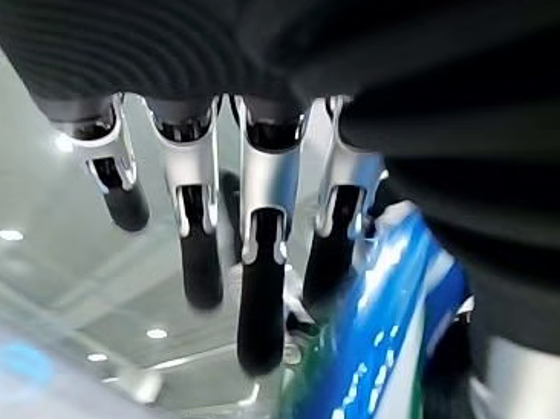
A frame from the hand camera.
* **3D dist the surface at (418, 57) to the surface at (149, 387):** 54.8 centimetres
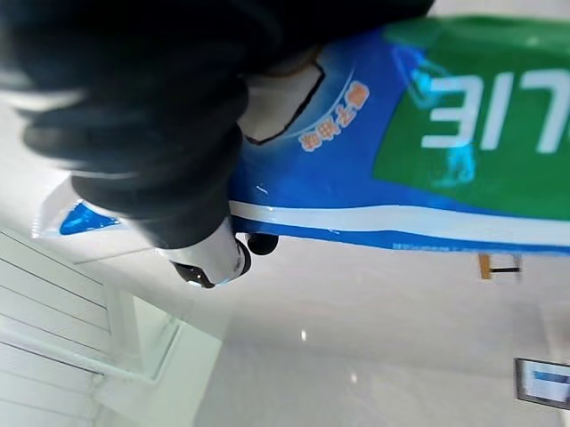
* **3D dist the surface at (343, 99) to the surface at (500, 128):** 5.1 centimetres
